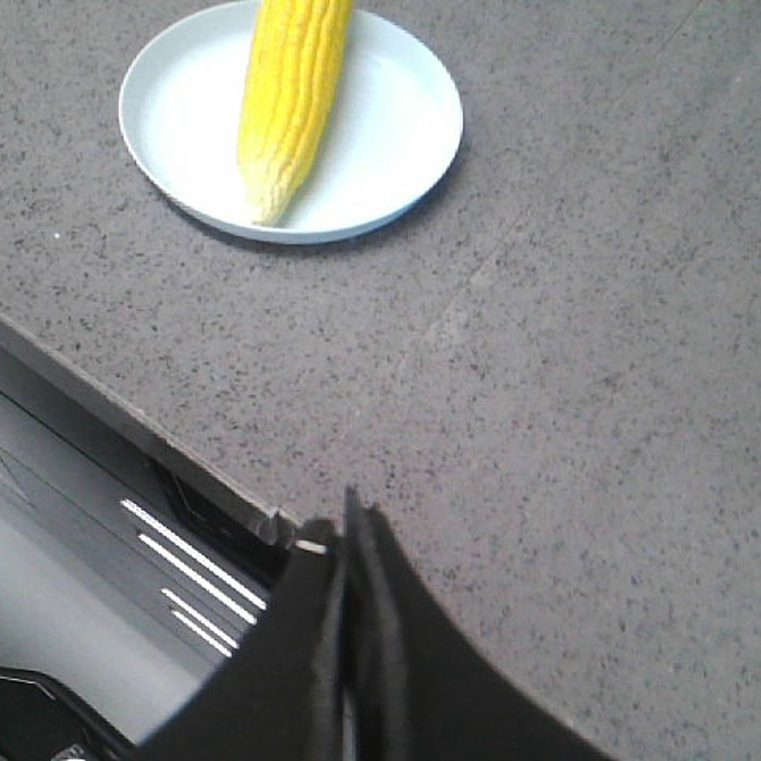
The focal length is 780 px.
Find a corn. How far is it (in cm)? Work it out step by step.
Position in the image: (295, 64)
Opposite edges: (243, 101), (327, 116)
Span in the image = sqrt((327 - 243)^2 + (116 - 101)^2) = 85 px
Real span ≈ 4.3 cm
Distance from the camera = focal length * real span / span in the image = 780 * 4.3 / 85 = 39.5 cm
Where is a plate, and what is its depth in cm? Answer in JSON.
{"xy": [393, 133], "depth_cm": 44.0}
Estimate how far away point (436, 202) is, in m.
0.420
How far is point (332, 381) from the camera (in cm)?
35.7
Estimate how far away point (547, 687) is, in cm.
29.4
